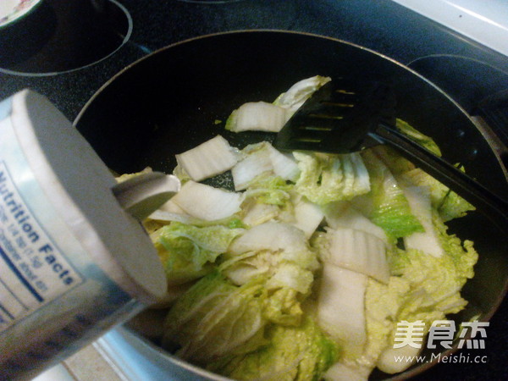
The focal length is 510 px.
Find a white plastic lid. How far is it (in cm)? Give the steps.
Location: (91, 196)
Opposite edges: (16, 95), (162, 296)
Span in the image = sqrt((162 - 16)^2 + (296 - 95)^2) = 248 px
Real span ≈ 8.7 cm
Depth = focal length * real span / span in the image = 510 * 8.7 / 248 = 17.9 cm
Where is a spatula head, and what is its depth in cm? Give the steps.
Location: (339, 118)
Opposite edges: (273, 143), (394, 97)
Span in the image = sqrt((394 - 273)^2 + (143 - 97)^2) = 129 px
Real span ≈ 8.0 cm
Depth = focal length * real span / span in the image = 510 * 8.0 / 129 = 31.6 cm
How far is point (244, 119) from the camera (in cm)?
37.3
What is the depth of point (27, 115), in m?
0.177
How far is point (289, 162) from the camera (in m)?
0.348
